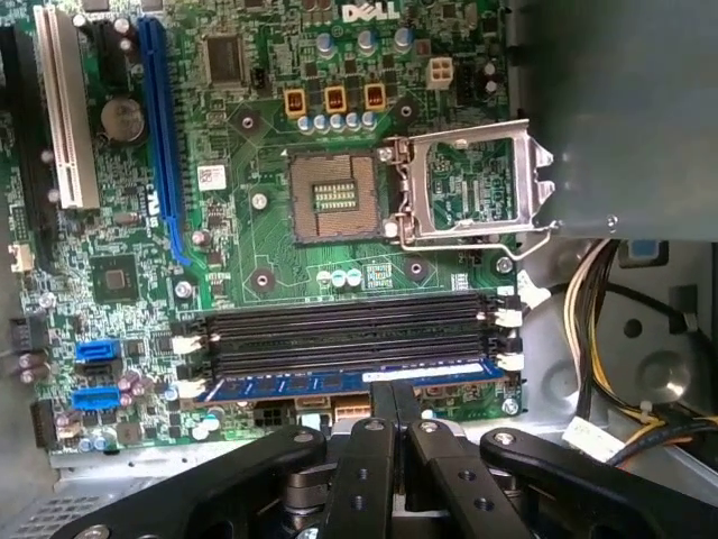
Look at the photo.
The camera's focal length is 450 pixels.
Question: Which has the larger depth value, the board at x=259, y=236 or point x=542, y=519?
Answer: the board at x=259, y=236

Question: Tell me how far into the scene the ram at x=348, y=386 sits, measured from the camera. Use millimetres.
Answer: 199 millimeters

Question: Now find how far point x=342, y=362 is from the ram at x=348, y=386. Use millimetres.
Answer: 18 millimeters

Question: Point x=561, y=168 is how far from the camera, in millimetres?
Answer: 181 millimeters

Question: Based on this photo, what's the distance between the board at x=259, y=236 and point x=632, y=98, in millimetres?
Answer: 158 millimeters

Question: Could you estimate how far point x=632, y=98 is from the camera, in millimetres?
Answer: 134 millimeters

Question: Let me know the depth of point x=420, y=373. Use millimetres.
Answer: 199 millimeters

